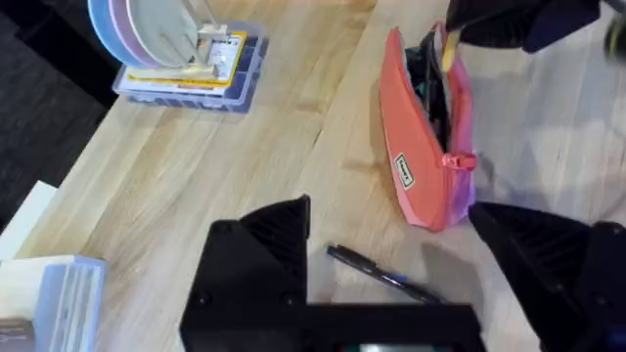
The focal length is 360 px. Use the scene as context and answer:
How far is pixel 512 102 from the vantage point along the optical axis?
43.9cm

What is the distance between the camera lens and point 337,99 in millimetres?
478

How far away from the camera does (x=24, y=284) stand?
0.392m

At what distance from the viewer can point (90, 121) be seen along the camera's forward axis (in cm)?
162.8

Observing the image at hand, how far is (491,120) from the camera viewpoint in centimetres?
43.5

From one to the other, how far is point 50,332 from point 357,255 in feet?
1.094

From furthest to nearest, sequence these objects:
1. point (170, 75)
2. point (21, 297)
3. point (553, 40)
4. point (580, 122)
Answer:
1. point (170, 75)
2. point (580, 122)
3. point (21, 297)
4. point (553, 40)

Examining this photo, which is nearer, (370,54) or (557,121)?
(557,121)

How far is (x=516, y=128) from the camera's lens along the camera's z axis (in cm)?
42.6

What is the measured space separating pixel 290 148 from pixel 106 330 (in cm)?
30.5

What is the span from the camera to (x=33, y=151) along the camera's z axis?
1.624 metres

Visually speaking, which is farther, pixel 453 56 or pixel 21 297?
pixel 21 297

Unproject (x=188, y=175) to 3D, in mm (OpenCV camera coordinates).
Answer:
(-161, -6, 469)

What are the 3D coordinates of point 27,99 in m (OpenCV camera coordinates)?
(-1.388, -0.396, 1.750)

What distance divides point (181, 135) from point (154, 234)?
139 mm

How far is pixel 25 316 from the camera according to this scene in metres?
0.378

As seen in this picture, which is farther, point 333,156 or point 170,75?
point 170,75

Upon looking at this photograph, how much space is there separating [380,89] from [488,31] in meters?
0.151

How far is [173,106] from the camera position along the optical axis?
0.514m

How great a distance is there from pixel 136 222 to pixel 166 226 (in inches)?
1.71

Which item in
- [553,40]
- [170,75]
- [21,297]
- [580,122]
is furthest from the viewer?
[170,75]

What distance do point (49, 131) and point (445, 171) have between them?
1887 mm

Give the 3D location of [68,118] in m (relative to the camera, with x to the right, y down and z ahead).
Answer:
(-1.121, -0.283, 1.653)
